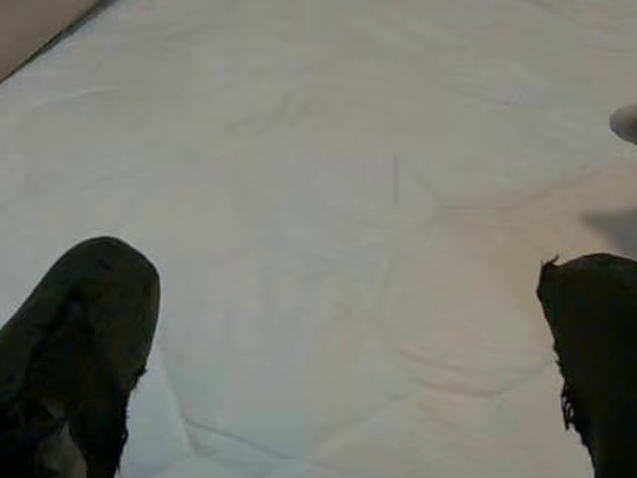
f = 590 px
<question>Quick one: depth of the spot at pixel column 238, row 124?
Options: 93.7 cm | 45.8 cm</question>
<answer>45.8 cm</answer>
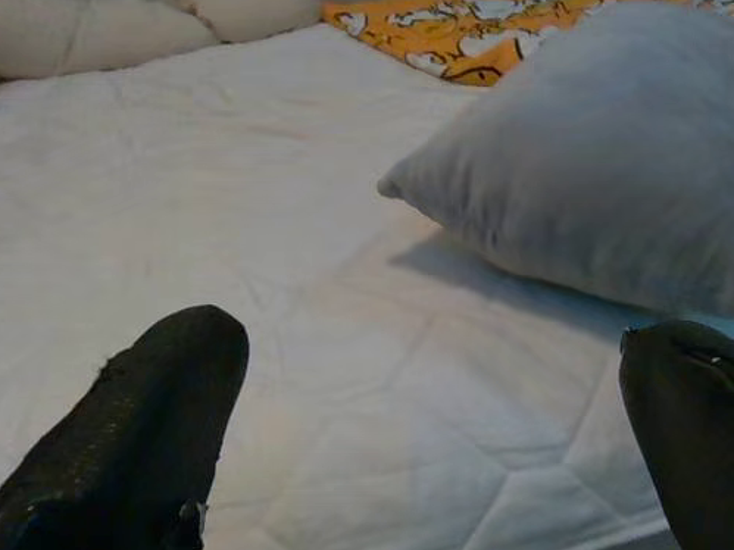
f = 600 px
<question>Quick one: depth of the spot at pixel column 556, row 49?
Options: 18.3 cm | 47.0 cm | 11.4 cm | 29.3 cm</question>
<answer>47.0 cm</answer>
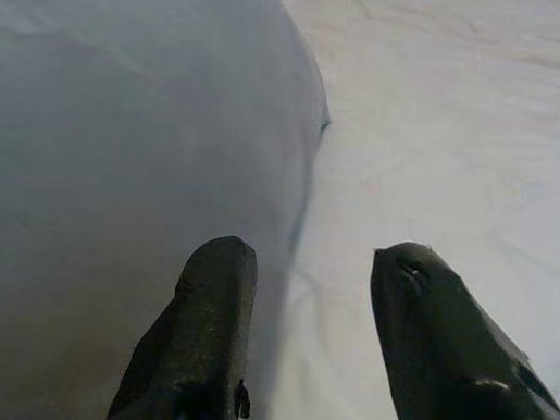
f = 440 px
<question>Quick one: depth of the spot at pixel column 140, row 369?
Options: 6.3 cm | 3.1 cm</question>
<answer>6.3 cm</answer>
